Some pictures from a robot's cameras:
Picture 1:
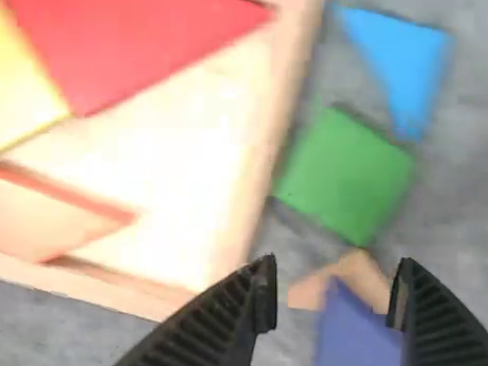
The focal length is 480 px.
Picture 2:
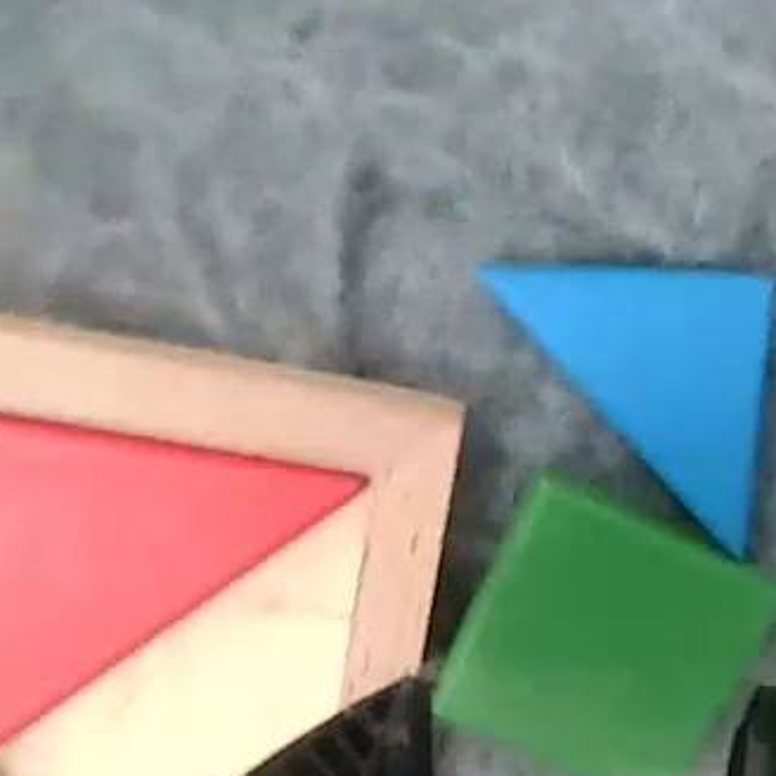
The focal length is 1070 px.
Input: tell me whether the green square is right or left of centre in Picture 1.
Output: Right
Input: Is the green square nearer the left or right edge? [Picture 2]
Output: Right
